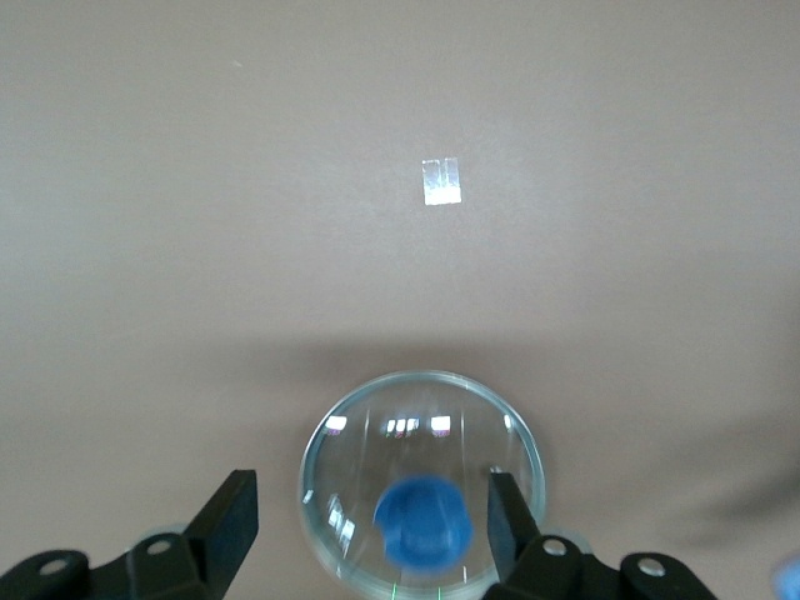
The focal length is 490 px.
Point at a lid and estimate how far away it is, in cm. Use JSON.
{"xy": [401, 456], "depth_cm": 34.0}
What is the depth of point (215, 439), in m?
0.344
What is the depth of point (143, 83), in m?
0.323
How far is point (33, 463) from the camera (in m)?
0.349
